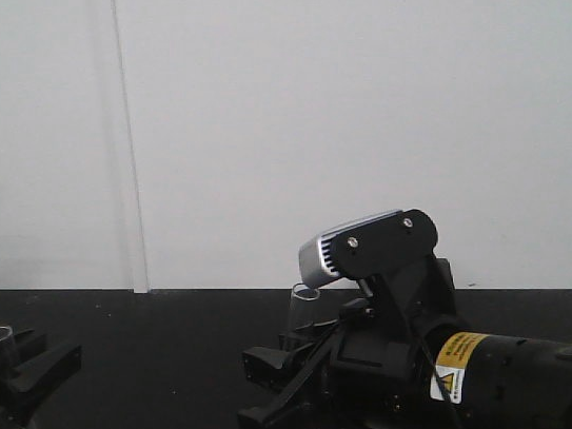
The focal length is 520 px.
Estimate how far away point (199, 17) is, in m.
0.805
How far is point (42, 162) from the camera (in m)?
0.910
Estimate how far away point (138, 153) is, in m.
0.888
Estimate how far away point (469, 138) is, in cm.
89.2
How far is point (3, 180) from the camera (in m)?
0.920
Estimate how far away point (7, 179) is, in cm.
92.0
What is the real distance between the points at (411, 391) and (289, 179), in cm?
69.7
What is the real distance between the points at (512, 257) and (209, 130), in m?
0.615
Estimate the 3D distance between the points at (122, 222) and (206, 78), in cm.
30.4
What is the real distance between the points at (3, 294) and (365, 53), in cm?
80.1
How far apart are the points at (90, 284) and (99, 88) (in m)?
0.376
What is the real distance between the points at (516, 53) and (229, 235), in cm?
56.9
